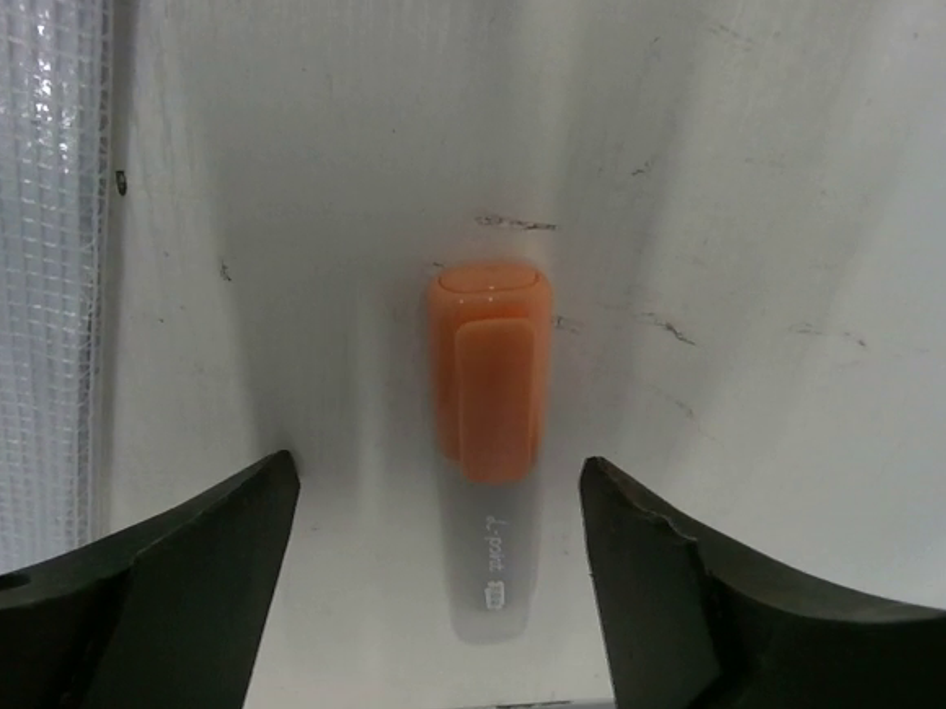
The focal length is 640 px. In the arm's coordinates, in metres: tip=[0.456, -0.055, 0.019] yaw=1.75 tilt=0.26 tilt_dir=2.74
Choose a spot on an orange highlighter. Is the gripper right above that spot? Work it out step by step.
Orange highlighter: pixel (495, 377)
Where the gripper would land: (434, 452)
Offset right in the picture ≈ 0.010 m
Offset up in the picture ≈ 0.035 m
Picture right, in the arm's axes = (cos(yaw), sin(yaw)) = (cos(1.75), sin(1.75)) = (-0.178, 0.984)
Picture up, in the arm's axes = (-sin(yaw), cos(yaw)) = (-0.984, -0.178)
Move = offset right × picture right + offset up × picture up = 0.010 × (-0.178, 0.984) + 0.035 × (-0.984, -0.178) = (-0.036, 0.004) m
Target = tip + move = (0.456, -0.055) + (-0.036, 0.004) = (0.420, -0.051) m
Length of the move = √((-0.036)² + 0.004²) = 0.036 m
Lined up (within 0.02 m)? 0.036 ≥ 0.02, so no
